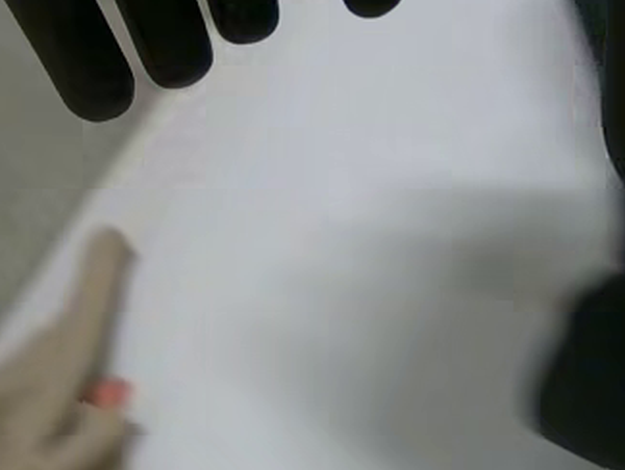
- real distance point x=368, y=322 to point x=152, y=345: 5.5 inches
- point x=337, y=56 depth (from camera): 15.1 inches
- point x=208, y=255 depth estimate: 14.3 inches
- point x=308, y=201 z-depth: 12.6 inches
